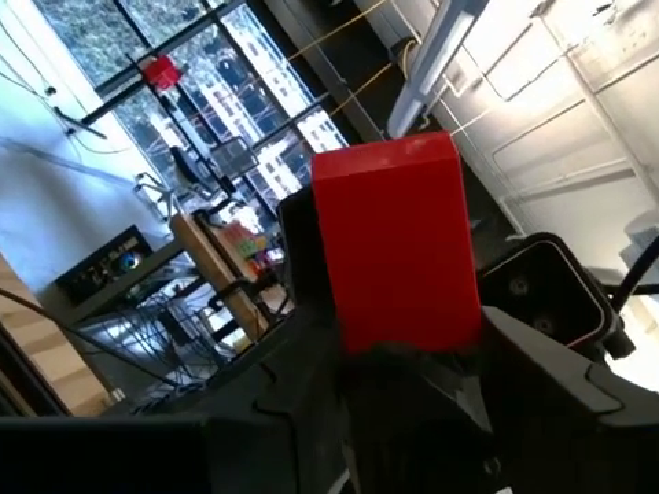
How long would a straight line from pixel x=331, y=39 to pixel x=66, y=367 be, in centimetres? In the real scene, pixel x=331, y=39 and pixel x=66, y=367 are separated by 480.1 centimetres, point to point.
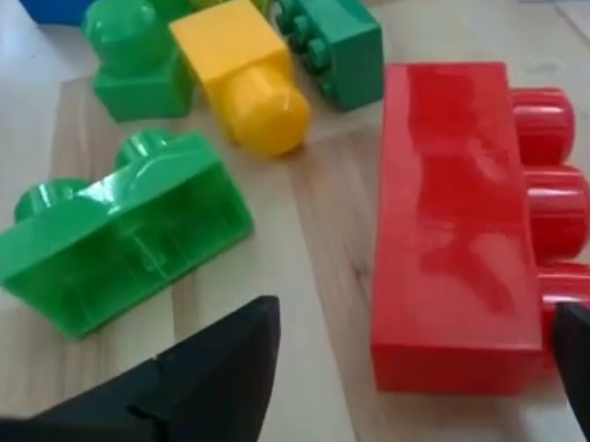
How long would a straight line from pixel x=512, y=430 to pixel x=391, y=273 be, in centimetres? In the real scene, pixel x=512, y=430 and pixel x=391, y=273 are separated by 5.1 centimetres, point to point.
